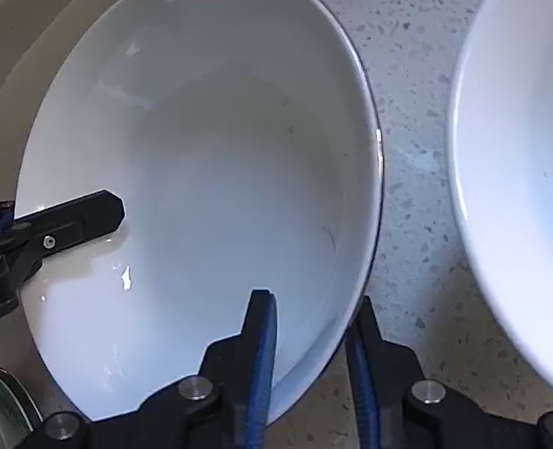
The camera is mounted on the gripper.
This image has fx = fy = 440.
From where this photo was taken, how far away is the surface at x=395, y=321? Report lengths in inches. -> Approximately 5.7 inches.
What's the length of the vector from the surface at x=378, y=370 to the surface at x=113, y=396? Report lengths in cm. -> Around 10.9 centimeters.
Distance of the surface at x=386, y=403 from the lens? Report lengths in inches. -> Depth: 3.0 inches.
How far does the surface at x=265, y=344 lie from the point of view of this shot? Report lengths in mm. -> I'd say 95 millimeters.
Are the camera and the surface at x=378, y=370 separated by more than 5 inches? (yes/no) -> no
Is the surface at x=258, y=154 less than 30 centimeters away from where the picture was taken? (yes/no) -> yes
